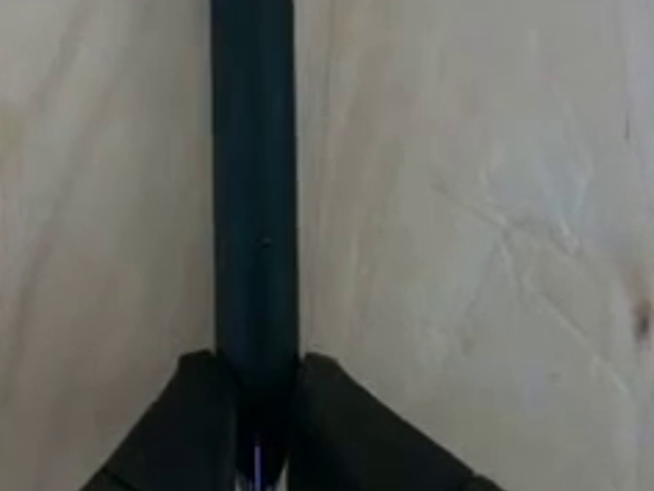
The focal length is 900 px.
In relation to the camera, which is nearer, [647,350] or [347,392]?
[347,392]

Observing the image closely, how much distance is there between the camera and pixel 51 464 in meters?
0.091

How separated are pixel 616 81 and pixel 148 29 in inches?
2.14

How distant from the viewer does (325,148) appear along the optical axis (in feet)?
0.329

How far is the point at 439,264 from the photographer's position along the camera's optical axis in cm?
10.4

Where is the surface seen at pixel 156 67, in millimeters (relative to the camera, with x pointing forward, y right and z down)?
(95, -18, -19)

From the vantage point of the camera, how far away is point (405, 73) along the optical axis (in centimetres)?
10.3

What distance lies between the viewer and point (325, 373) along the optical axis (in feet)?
0.313

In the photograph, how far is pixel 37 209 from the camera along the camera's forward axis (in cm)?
9.0

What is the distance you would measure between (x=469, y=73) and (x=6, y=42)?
2.02 inches

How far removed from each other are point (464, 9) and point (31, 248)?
5.5cm

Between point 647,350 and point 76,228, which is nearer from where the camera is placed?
point 76,228

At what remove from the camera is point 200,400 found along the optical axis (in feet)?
0.284

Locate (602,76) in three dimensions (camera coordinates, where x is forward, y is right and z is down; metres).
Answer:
(0.111, 0.031, -0.019)

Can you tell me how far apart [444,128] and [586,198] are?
0.019 meters

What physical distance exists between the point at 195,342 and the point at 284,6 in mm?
36

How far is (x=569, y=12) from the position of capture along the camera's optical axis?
110 mm

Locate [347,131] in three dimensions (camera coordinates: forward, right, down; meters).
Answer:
(0.101, 0.002, -0.012)

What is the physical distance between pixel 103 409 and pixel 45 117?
31 millimetres

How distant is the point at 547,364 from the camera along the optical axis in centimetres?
10.8
